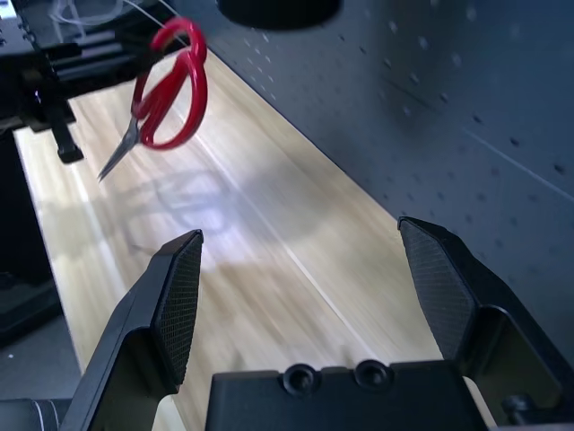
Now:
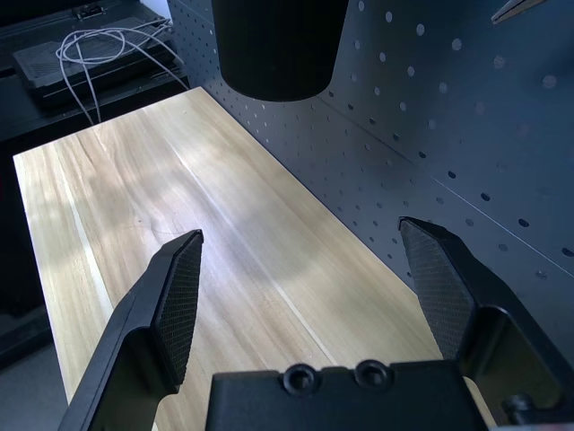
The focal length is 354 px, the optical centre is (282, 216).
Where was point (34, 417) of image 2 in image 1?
[58, 378]
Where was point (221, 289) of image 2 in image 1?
[229, 252]
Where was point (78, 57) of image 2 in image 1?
[74, 17]
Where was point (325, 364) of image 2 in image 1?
[337, 325]
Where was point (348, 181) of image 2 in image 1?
[360, 135]
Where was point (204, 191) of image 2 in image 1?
[209, 152]
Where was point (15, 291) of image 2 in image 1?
[30, 261]
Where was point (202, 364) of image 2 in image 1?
[211, 327]
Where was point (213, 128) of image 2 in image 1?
[216, 86]
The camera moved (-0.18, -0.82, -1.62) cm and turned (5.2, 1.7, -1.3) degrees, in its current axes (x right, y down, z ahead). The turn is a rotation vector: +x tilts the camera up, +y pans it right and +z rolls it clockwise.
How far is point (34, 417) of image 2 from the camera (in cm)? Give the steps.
Same point in image 1: (58, 378)
Lens distortion: small
With the camera's turn undone = (58, 378) rotated by (-5.2, -1.7, 1.3) degrees = (27, 417)
Disparity in x = 27 - 34 = -7 px, too small to triangulate
Estimated depth: about 68.0 cm
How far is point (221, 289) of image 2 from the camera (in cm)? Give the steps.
Same point in image 1: (229, 252)
Lens distortion: small
With the camera's turn undone = (229, 252) rotated by (-5.2, -1.7, 1.3) degrees = (216, 284)
Disparity in x = 216 - 221 = -5 px, too small to triangulate
Estimated depth: about 32.4 cm
